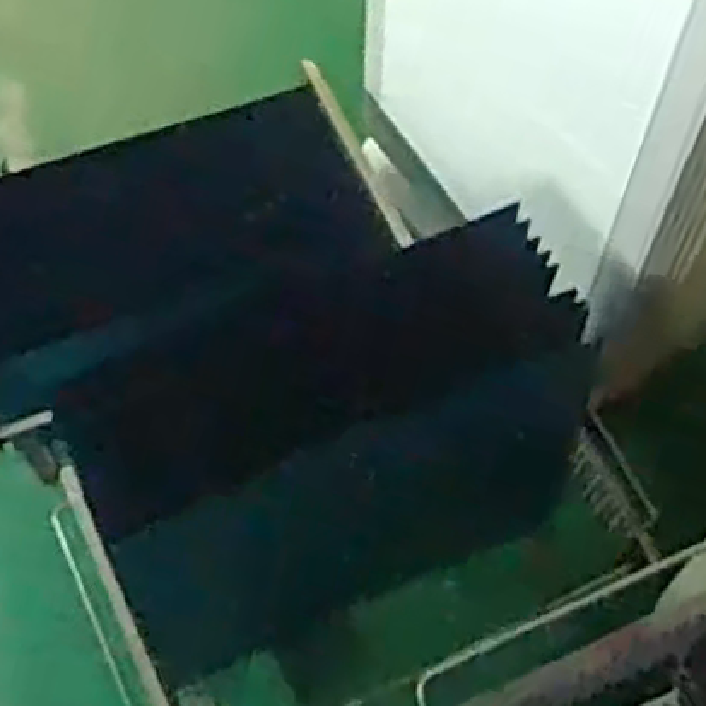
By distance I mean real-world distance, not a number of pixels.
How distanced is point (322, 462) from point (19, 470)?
19.05 inches

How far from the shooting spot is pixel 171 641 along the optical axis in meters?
1.600

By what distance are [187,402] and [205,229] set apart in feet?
0.795

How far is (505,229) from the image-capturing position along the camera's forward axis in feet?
4.713

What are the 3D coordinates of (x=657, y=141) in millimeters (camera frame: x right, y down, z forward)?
(326, -227, 1273)

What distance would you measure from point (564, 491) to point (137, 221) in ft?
2.314

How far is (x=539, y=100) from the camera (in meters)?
1.486

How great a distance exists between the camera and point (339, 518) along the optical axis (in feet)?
5.148

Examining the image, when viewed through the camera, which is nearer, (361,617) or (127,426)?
(361,617)

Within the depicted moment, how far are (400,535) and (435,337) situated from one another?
258mm

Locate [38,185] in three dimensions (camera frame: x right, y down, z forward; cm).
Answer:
(-43.9, -23.4, 168.4)

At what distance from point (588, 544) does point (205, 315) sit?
2.017 feet

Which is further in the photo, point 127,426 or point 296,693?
point 127,426

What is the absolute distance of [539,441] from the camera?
1.442 m

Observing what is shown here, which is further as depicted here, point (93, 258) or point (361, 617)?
point (93, 258)

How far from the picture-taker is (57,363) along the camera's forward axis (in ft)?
5.560

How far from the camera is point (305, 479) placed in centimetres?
160.4

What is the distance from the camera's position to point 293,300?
5.387 feet

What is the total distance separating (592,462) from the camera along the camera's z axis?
1.452 metres

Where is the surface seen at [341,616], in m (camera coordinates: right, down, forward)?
(-0.015, 0.339, 1.532)

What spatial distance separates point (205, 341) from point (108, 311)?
0.146 meters
